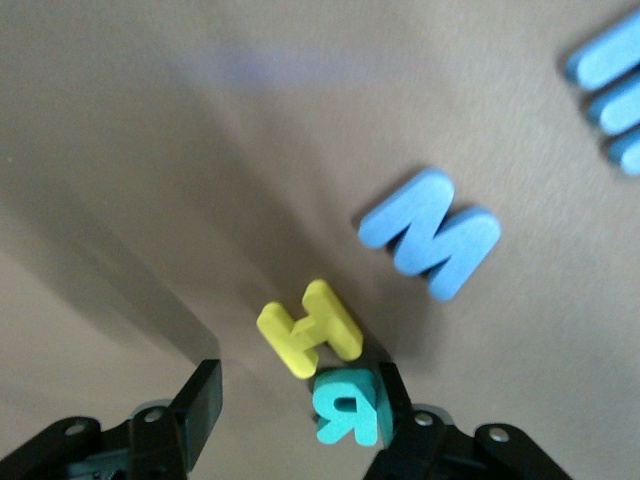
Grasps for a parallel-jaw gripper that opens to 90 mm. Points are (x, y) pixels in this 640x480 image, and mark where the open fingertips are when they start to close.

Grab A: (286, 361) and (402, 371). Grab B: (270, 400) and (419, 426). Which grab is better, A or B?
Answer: B

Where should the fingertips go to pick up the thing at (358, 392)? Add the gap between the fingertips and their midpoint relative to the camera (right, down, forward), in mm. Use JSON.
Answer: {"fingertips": [[290, 396], [401, 403]], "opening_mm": 45, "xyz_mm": [9, 63, 156]}

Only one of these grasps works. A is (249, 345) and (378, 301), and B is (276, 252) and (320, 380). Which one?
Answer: A

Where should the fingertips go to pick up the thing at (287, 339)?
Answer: [[256, 352], [373, 299]]

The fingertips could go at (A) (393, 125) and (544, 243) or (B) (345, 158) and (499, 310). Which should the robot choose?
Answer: B

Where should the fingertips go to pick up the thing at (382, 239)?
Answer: [[356, 171], [499, 282]]

